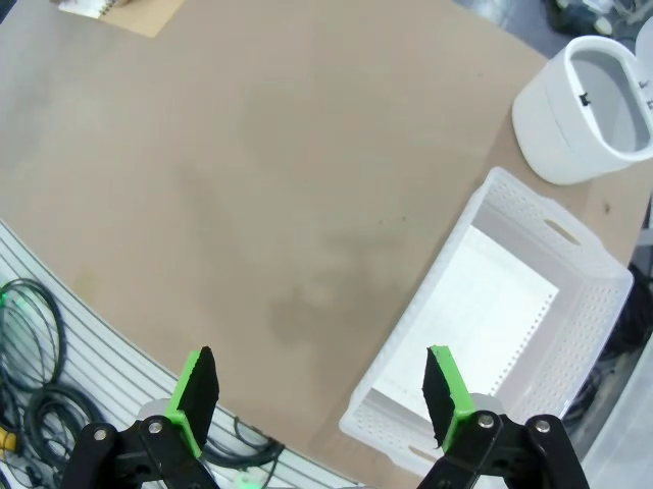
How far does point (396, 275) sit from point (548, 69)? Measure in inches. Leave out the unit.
10.8
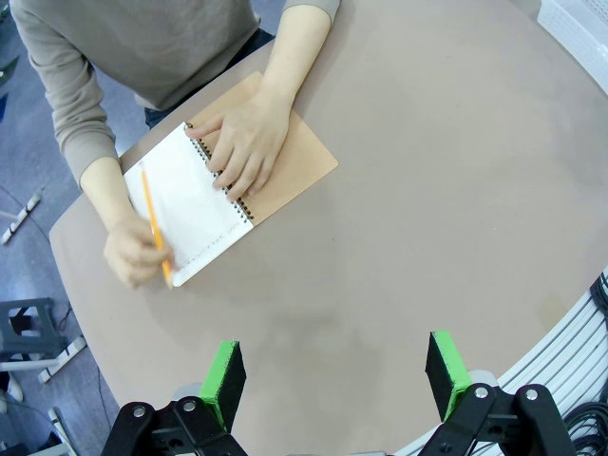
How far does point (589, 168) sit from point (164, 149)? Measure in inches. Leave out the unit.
25.7
